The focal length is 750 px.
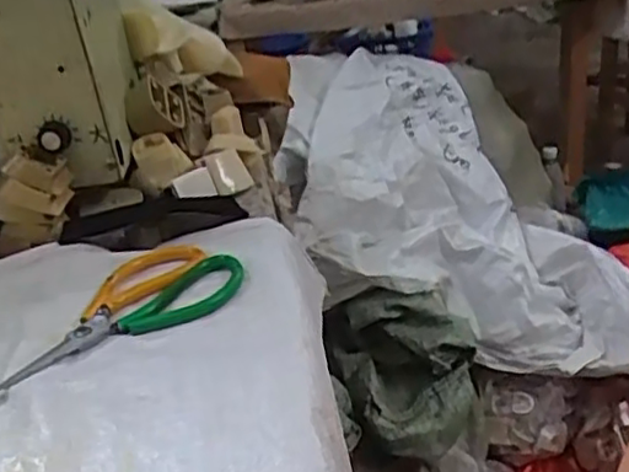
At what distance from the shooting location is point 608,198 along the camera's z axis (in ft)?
4.559

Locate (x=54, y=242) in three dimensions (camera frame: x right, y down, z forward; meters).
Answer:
(-0.213, 0.006, 0.618)

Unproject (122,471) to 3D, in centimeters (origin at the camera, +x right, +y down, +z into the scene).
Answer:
(-10.1, 12.4, 39.7)

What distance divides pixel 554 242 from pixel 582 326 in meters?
0.161

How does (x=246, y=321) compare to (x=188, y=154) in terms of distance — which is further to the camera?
(x=188, y=154)

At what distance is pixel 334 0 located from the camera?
1685 mm

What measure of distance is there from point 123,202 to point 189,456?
0.321 metres

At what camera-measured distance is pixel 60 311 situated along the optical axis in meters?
0.548

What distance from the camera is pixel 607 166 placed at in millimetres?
2770

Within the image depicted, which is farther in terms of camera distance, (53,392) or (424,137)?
(424,137)

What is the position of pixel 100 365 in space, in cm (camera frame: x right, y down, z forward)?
(-13.8, 8.3, 48.6)

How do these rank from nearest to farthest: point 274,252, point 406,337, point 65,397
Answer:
point 65,397, point 274,252, point 406,337

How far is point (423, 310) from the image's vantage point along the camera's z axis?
104.6cm

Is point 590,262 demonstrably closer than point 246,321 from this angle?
No

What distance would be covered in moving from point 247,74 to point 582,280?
64.4cm

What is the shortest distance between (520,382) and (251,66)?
0.638 meters

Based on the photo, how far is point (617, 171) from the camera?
2681 millimetres

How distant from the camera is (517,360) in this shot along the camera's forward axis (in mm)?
1140

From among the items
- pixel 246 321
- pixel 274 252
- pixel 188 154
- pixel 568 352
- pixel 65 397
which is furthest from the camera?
pixel 568 352

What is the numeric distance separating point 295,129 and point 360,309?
339mm

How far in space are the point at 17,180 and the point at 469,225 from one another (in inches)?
32.34

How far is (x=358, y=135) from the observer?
128.0 cm

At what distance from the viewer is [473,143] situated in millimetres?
1416
